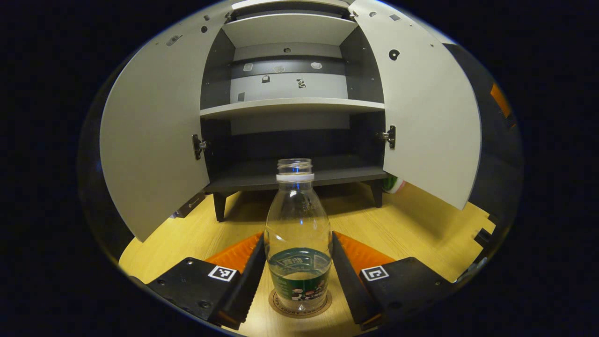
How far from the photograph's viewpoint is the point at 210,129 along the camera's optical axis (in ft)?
1.07

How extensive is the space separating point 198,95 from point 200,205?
41.7 cm

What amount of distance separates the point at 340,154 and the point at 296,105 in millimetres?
329

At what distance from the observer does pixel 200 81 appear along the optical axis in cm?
22.8

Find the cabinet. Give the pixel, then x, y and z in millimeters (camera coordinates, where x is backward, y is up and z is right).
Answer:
[290, 105], at (-297, 162, -19)

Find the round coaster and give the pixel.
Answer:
[299, 310]

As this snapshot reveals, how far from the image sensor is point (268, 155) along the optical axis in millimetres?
564

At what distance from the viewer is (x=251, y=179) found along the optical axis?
0.35m

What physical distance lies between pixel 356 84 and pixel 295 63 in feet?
0.89

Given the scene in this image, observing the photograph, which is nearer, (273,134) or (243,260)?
(243,260)

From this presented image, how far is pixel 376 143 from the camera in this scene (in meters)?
0.38

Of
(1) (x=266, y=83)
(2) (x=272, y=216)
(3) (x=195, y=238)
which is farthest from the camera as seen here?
(1) (x=266, y=83)

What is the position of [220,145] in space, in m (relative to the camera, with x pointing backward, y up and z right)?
(-0.404, 0.089, -0.238)

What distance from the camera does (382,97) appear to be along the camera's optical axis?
1.027 ft

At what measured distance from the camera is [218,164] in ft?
1.27

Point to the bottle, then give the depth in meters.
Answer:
(298, 234), 0.101 meters

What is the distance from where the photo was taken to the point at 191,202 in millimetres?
414

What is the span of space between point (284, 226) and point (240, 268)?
4.9 cm

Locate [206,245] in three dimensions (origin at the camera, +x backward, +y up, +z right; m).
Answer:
(-0.264, -0.200, -0.221)

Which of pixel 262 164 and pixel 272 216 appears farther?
pixel 262 164
